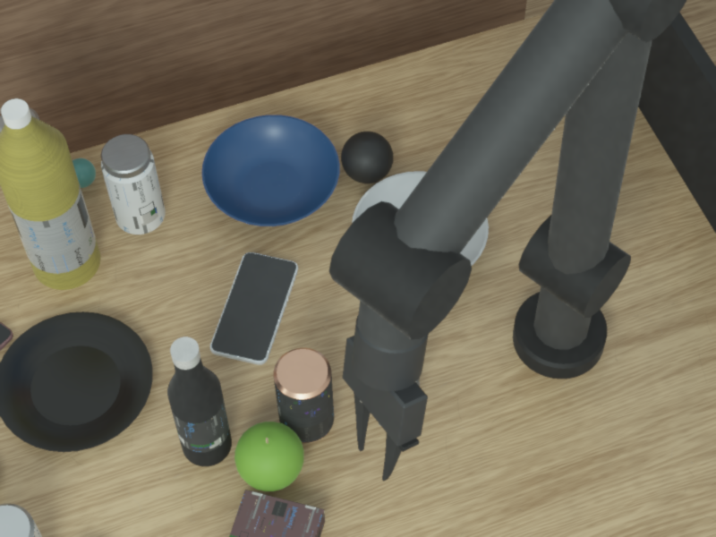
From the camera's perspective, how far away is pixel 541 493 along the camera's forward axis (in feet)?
5.451

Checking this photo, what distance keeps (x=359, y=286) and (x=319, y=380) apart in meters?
0.375

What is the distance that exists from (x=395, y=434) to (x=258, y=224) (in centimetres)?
53.0

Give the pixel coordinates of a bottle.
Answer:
(46, 200)

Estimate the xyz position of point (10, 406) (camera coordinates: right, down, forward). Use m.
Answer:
(-0.419, 0.167, 1.716)

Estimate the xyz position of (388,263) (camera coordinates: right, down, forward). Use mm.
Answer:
(27, -4, 1230)

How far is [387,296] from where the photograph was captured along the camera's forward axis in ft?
4.044

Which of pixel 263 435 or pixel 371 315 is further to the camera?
pixel 263 435

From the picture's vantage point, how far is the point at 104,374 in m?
1.749

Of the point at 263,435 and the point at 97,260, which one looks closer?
the point at 263,435

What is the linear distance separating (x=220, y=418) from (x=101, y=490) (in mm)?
181

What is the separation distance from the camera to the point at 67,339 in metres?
1.771

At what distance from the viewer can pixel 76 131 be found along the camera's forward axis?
2.181 meters

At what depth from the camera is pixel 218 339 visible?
176.8cm

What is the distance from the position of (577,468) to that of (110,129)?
3.102 feet

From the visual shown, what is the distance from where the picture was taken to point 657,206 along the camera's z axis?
6.160ft

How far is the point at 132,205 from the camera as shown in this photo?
1.801 metres

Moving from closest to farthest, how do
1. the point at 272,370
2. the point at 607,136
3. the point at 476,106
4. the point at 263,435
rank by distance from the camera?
the point at 476,106, the point at 607,136, the point at 263,435, the point at 272,370
